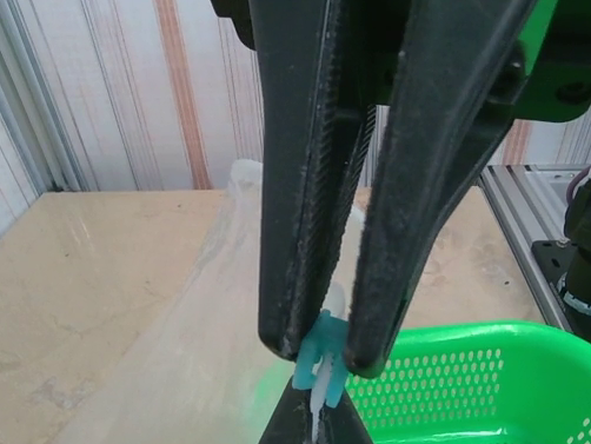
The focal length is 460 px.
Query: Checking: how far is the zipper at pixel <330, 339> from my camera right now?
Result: 0.082 m
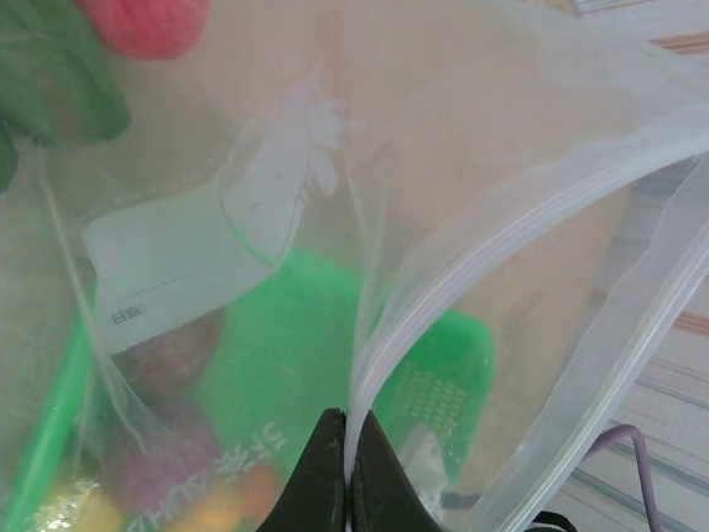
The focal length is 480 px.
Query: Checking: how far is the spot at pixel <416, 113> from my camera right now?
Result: 0.422 m
